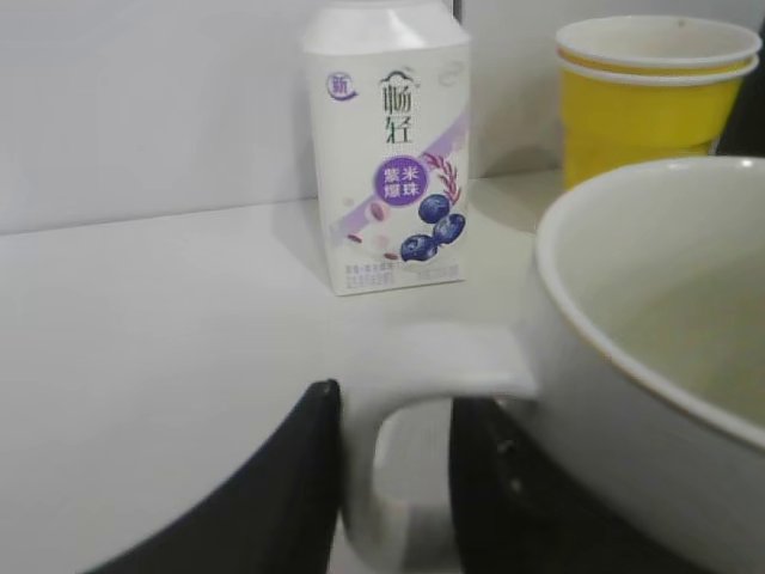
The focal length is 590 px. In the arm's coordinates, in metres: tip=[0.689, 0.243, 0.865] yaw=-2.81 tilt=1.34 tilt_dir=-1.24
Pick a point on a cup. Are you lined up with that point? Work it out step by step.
Cup: at (623, 118)
Spot straight below the gripper: (394, 541)
Error right in the image ≈ 0.084 m
Error up in the image ≈ 0.124 m
Image right, in the arm's axes = (cos(yaw), sin(yaw)) = (cos(-2.81), sin(-2.81)) = (-0.946, -0.326)
Image up, in the arm's axes = (-sin(yaw), cos(yaw)) = (0.326, -0.946)
Move = error right × image right + error up × image up = 0.084 × (-0.946, -0.326) + 0.124 × (0.326, -0.946) = (-0.039, -0.145) m
Target = tip + move = (0.689, 0.243) + (-0.039, -0.145) = (0.650, 0.098) m
Length of the move = √((-0.039)² + (-0.145)²) = 0.150 m
Lined up (within 0.02 m)? 0.150 ≥ 0.02, so no
